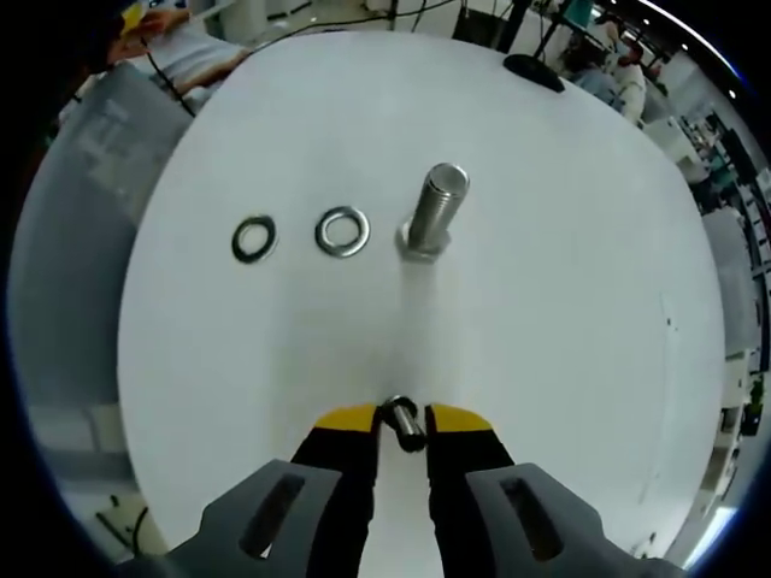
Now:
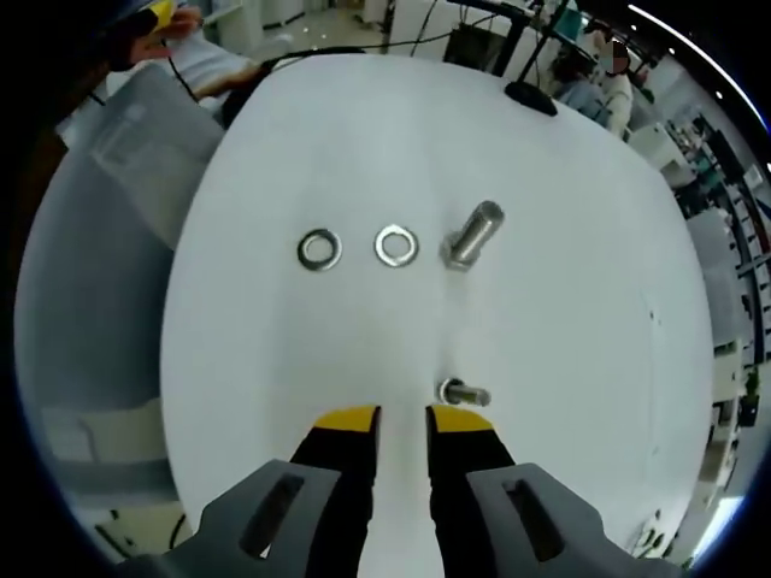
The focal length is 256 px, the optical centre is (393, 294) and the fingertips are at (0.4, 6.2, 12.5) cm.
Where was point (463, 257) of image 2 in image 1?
[425, 244]
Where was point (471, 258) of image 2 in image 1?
[437, 245]
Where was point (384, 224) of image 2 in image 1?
[332, 208]
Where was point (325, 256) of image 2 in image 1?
[259, 245]
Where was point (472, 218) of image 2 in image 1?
[424, 189]
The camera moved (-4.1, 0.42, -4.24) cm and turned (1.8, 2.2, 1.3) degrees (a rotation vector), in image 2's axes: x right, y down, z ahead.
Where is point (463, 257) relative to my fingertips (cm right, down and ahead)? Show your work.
In image 1: (425, 244)
Lens distortion: small
Without the rotation = (425, 244) rotated by (-1.8, -2.2, -1.3) degrees = (414, 252)
Disparity in x = 414 - 463 = -49 px
Pixels from centre = 414 - 393 = 21 px
Depth = (focal length * move right - pixels from centre * move ahead) / disparity = (256 * (-4.1) - 21 * (-4.24)) / (-49) = (-1049.6 - (-89.04)) / (-49) = -960.56 / (-49) = 19.6 cm
Right of the camera ~ 5.5 cm
Down from the camera ~ -3.0 cm
From the fingertips = (right, down, depth) - fingertips = (5.5, -3.0, 19.6) - (0.4, 6.2, 12.5) = (5.1, -9.2, 7.1) cm
If I closed now, would that point be between the fingertips? no
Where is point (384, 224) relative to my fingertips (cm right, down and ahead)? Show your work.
In image 1: (332, 208)
Lens distortion: small
Without the rotation = (332, 208) rotated by (-1.8, -2.2, -1.3) degrees = (320, 218)
Disparity in x = 320 - 384 = -64 px
Pixels from centre = 320 - 393 = -73 px
Depth = (focal length * move right - pixels from centre * move ahead) / disparity = (256 * (-4.1) - (-73) * (-4.24)) / (-64) = (-1049.6 - 309.52) / (-64) = -1359.12 / (-64) = 21.2 cm
Right of the camera = (x - centre x) * depth / focal length = (384 - 393) * 21.2 / 256 = -0.7 cm
Down from the camera = (y - centre y) * depth / focal length = (224 - 294) * 21.2 / 256 = -5.8 cm
From the fingertips = (right, down, depth) - fingertips = (-0.7, -5.8, 21.2) - (0.4, 6.2, 12.5) = (-1.1, -12.0, 8.7) cm
If I closed now, would that point be between the fingertips? no
